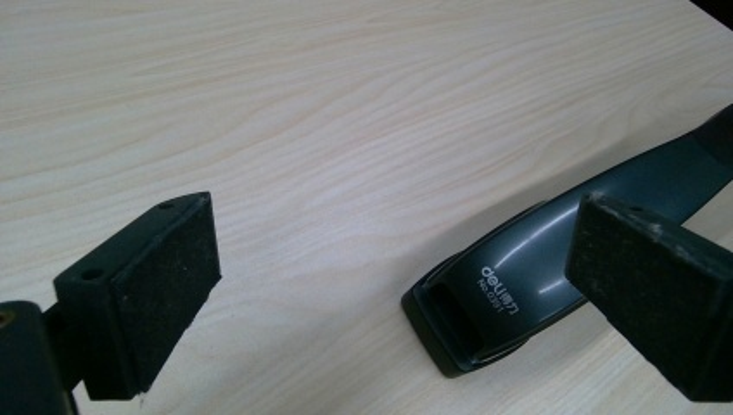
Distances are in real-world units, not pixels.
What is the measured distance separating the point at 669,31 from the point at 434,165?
35.8 cm

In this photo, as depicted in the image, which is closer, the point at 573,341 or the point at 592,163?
the point at 573,341

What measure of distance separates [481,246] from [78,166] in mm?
209

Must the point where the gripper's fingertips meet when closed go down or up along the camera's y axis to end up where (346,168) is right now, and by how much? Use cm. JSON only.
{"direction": "up", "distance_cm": 2.6}

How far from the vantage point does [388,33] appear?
30.4cm

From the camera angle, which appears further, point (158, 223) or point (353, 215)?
point (353, 215)

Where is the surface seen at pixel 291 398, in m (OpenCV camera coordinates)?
(-0.032, 0.082, 0.160)

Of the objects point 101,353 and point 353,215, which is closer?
point 101,353

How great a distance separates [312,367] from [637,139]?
297 mm

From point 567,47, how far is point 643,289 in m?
0.34

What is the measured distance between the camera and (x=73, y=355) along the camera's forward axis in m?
0.06

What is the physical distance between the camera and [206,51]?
25.6cm

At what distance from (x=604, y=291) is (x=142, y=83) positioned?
0.26 metres

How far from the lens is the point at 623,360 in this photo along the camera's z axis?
0.646 feet

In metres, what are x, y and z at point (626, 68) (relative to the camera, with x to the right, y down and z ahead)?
(0.241, -0.130, 0.346)

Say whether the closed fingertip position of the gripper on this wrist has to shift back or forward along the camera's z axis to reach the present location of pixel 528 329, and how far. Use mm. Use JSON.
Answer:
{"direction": "forward", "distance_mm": 43}

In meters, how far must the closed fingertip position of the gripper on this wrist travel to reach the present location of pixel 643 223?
0.06

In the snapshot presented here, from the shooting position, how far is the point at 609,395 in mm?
186

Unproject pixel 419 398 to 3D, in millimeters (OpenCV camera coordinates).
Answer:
(24, 87, 170)

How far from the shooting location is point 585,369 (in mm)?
191

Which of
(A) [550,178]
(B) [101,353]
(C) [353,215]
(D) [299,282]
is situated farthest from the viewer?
(A) [550,178]

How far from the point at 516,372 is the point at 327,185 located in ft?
0.46

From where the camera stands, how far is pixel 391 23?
31.2 centimetres

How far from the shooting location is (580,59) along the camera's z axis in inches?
13.29

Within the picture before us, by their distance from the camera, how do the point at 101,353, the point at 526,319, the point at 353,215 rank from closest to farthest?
the point at 101,353 → the point at 526,319 → the point at 353,215

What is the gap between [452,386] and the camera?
0.17 metres

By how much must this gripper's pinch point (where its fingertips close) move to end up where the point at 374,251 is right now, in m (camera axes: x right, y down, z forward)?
(-0.006, 0.022, 0.091)
